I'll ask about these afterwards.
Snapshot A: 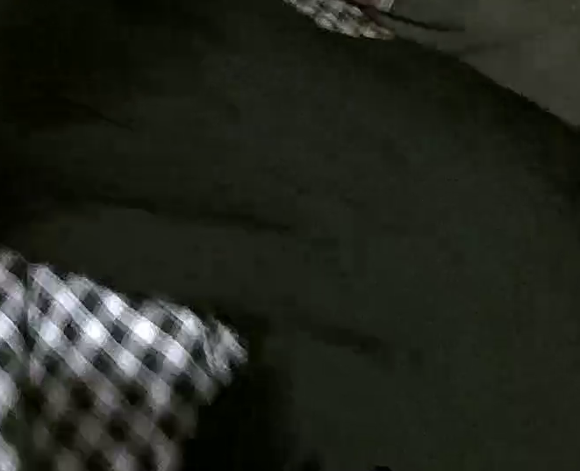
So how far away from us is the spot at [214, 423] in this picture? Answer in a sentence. I'd say 16.1 centimetres.
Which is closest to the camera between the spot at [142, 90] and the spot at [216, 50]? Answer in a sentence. I'd say the spot at [142, 90].
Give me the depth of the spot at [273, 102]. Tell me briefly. Maybe 21.7 centimetres.
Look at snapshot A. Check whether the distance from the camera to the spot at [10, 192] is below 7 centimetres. No.
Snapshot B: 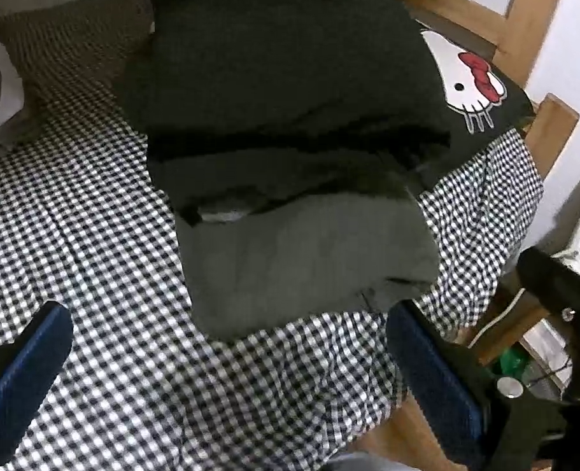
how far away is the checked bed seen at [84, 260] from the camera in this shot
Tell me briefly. Somewhere near 40.3 centimetres.
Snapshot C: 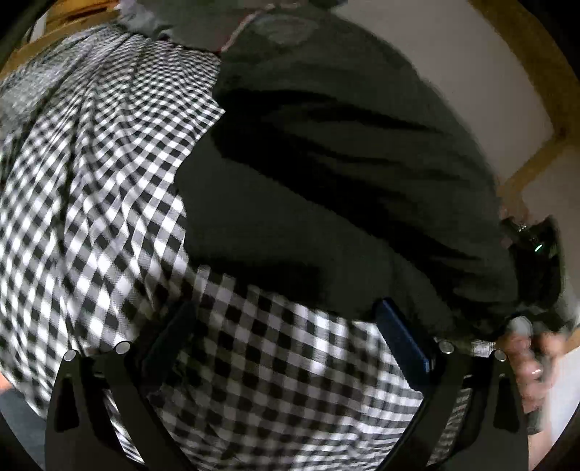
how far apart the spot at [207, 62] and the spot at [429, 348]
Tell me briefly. 44.9 centimetres or so.
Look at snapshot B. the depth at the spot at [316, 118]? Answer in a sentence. It's 30.2 centimetres away.
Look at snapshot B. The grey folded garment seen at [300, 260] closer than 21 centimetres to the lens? No.
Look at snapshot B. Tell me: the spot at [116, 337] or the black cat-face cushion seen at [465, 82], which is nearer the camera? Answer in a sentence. The spot at [116, 337] is the nearer one.
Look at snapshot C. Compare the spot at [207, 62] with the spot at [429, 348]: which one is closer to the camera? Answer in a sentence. It looks like the spot at [429, 348] is nearer.
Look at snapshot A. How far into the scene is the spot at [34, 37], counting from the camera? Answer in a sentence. The camera is 17.8 centimetres from the spot at [34, 37].
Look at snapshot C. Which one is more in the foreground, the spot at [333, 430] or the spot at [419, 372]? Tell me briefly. Closer: the spot at [419, 372]
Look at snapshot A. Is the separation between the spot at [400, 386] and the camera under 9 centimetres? No.
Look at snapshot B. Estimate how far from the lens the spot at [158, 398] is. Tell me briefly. Approximately 33.7 centimetres.
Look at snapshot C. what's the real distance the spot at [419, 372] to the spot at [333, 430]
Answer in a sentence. They're about 6.1 centimetres apart.
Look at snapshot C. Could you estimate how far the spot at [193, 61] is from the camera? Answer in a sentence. It's roughly 25.4 centimetres from the lens.
